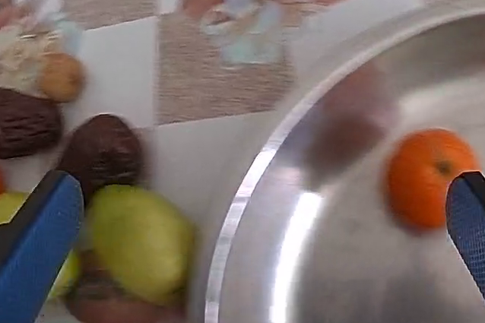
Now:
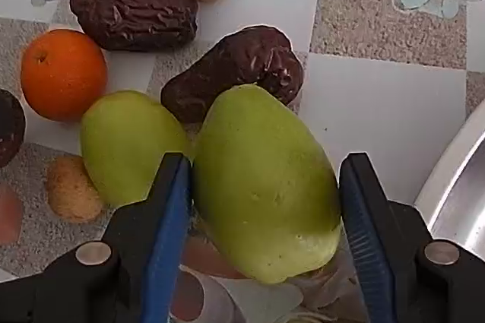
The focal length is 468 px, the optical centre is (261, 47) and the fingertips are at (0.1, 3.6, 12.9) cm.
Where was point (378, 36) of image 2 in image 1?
[211, 97]
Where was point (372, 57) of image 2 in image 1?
[208, 117]
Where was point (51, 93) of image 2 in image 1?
out of view
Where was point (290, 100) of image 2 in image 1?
[135, 172]
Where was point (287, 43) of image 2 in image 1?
[123, 124]
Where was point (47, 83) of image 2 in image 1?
out of view
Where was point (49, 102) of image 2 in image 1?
out of view
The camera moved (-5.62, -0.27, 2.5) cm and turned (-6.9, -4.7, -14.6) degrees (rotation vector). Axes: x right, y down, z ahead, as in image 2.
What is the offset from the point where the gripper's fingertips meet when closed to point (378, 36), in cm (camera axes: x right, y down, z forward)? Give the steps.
Match in image 1: (211, 97)
Lens distortion: small
Without the rotation = (211, 97) rotated by (6.9, 4.7, 14.6) degrees = (246, 32)
Disparity in x = 246 - 378 = -132 px
Pixels from centre = 246 - 261 = -15 px
Depth = (focal length × move right - pixels from centre × move ahead) / disparity = (468 × (-5.62) - (-15) × 2.5) / (-132) = (-2630.16 - (-37.5)) / (-132) = -2592.66 / (-132) = 19.6 cm
Right of the camera ≈ 5.1 cm
Down from the camera ≈ -0.4 cm
From the fingertips = (right, down, depth) - fingertips = (5.1, -0.4, 19.6) - (0.1, 3.6, 12.9) = (5.0, -4.0, 6.7) cm
Between the fingers? no
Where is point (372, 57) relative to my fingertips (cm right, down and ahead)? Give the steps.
Match in image 1: (208, 117)
Lens distortion: small
Without the rotation = (208, 117) rotated by (6.9, 4.7, 14.6) degrees = (238, 50)
Disparity in x = 238 - 372 = -134 px
Pixels from centre = 238 - 261 = -23 px
Depth = (focal length × move right - pixels from centre × move ahead) / disparity = (468 × (-5.62) - (-23) × 2.5) / (-134) = (-2630.16 - (-57.5)) / (-134) = -2572.66 / (-134) = 19.2 cm
Right of the camera = (x - centre x) × depth / focal length = (372 - 261) × 19.2 / 468 = 4.6 cm
Down from the camera = (y - centre y) × depth / focal length = (57 - 47) × 19.2 / 468 = 0.4 cm
From the fingertips = (right, down, depth) - fingertips = (4.6, 0.4, 19.2) - (0.1, 3.6, 12.9) = (4.5, -3.2, 6.3) cm
Between the fingers? no
